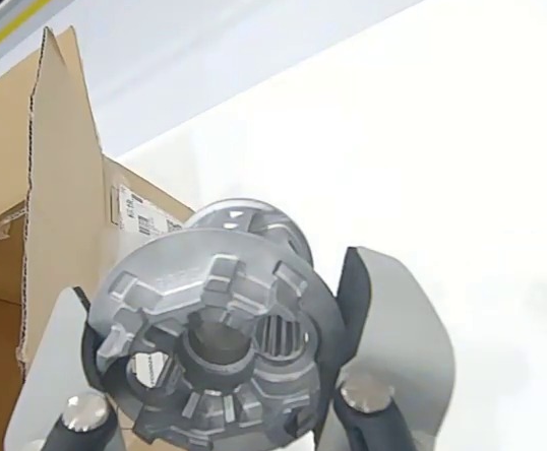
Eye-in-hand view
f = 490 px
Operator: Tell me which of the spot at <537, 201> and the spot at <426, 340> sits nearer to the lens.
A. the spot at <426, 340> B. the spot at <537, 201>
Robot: A. the spot at <426, 340>
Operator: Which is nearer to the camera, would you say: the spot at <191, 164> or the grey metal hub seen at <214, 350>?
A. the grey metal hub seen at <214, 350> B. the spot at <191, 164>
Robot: A. the grey metal hub seen at <214, 350>
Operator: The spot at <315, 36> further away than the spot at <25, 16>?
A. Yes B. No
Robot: B. No
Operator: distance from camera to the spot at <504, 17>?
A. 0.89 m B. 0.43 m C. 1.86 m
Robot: B. 0.43 m
